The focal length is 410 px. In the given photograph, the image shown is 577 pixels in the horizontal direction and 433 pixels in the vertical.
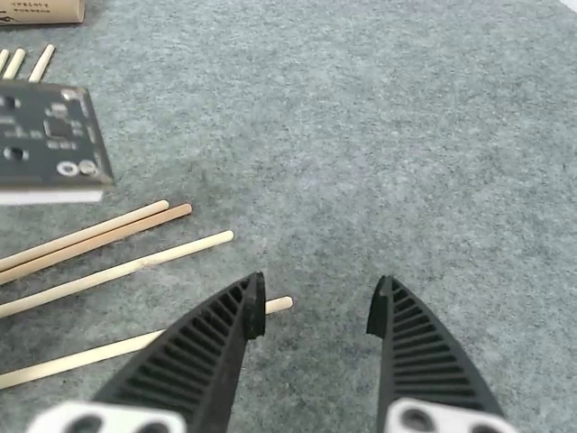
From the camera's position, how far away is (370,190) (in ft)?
0.741

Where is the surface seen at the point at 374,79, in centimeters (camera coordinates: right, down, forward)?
(6.0, -9.0, 27.6)

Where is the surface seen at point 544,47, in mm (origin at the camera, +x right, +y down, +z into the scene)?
(191, -122, 301)

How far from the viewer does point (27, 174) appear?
12.0 centimetres

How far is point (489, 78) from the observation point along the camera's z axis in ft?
0.920

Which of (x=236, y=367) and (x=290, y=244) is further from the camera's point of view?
(x=290, y=244)

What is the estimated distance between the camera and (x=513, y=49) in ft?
0.981

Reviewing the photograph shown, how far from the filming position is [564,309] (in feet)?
0.629

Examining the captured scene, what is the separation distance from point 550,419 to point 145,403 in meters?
0.167

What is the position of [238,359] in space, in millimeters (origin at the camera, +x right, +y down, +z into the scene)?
(-13, 41, 114)

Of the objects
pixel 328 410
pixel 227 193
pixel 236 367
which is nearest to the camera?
pixel 236 367

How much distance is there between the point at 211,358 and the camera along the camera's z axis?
0.097 meters

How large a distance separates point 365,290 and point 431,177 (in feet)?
0.267

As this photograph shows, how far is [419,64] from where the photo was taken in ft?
0.942

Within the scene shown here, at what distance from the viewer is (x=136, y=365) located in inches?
3.50

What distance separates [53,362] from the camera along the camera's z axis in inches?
6.67

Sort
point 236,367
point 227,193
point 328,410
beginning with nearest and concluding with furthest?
1. point 236,367
2. point 328,410
3. point 227,193

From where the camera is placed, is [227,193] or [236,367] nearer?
[236,367]

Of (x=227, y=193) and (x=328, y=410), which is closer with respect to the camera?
(x=328, y=410)

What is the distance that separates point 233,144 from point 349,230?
85 mm

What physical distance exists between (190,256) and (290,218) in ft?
0.178

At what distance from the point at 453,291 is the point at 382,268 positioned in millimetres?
34

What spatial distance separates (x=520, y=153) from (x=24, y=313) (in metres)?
0.273
